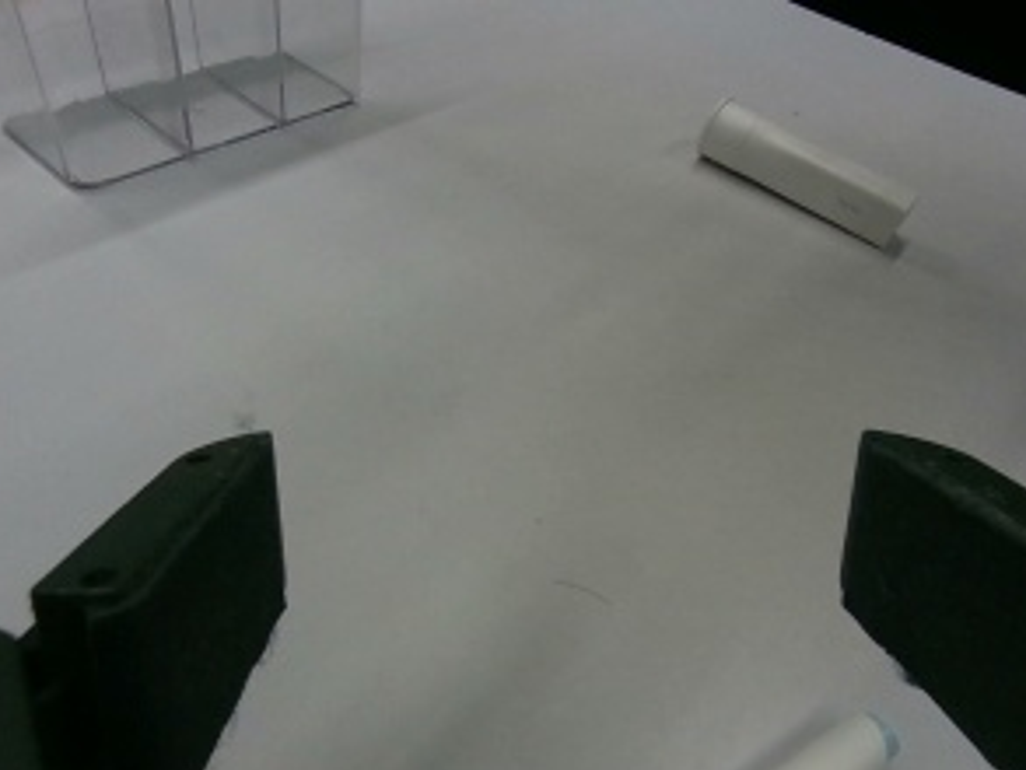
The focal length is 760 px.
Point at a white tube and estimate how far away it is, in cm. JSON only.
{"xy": [810, 176], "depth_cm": 30.6}
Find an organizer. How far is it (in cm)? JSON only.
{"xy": [134, 82], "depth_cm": 24.6}
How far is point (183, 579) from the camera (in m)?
0.072
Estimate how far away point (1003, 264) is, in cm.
31.3
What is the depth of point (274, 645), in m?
0.160
